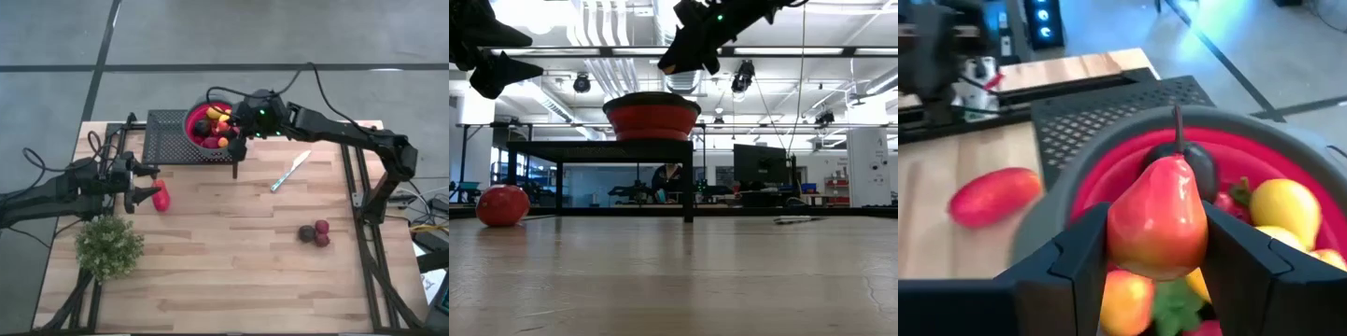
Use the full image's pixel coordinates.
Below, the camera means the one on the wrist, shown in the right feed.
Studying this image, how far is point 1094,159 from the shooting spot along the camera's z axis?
0.215 metres

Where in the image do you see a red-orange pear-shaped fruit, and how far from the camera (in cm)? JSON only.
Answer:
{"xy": [1158, 219], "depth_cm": 8.3}

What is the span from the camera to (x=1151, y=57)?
7.272ft

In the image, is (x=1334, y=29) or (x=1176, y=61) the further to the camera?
(x=1334, y=29)

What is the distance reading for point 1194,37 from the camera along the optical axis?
94.85 inches

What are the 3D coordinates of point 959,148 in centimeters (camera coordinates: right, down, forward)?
(-26.5, -3.1, 49.6)

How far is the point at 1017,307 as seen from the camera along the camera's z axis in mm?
36

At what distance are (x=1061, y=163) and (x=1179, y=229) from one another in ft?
0.781

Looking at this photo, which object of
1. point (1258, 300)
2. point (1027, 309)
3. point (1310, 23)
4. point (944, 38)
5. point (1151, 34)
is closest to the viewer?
point (1027, 309)

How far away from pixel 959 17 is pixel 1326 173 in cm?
32.4

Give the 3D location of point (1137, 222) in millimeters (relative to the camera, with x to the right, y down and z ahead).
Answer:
(4, 15, 84)

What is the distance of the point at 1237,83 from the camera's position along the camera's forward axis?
2.047 metres

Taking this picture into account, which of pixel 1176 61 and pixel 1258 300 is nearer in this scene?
pixel 1258 300

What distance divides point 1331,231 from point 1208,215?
16.3 cm

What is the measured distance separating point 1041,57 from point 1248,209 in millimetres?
2173

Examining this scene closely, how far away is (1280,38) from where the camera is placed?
244.7 cm

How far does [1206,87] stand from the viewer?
6.591 ft

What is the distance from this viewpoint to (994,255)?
0.384 m
